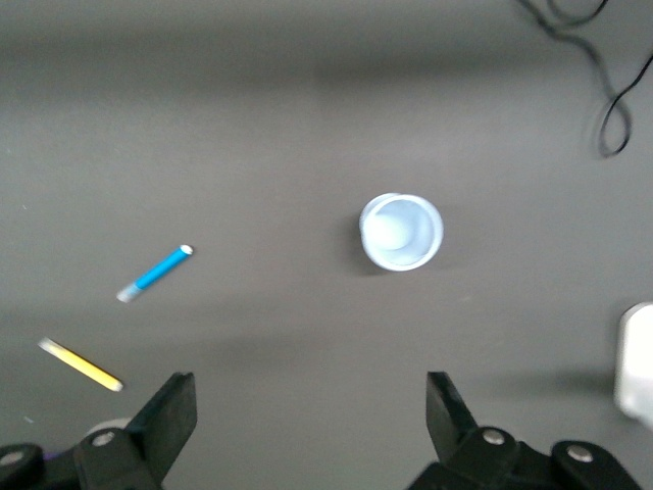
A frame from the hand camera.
Query: Now find how far the surface at (278, 451) is from the surface at (126, 207).
1) 44.4 cm
2) 74.3 cm
Result: 1
Query: closer to camera: the surface at (104, 431) or the surface at (548, 250)?
1) the surface at (104, 431)
2) the surface at (548, 250)
Result: 1
Query: From the camera, how far is the surface at (340, 161)?
1) 55.3 cm
2) 26.9 cm
Result: 1
Query: how about the surface at (136, 177), is it farther than 70 cm from the camera
1) No
2) Yes
Result: 1
Query: Depth estimate for the surface at (126, 207), please.
1) 39.3 cm
2) 27.0 cm
3) 18.5 cm
4) 57.3 cm
Result: 4
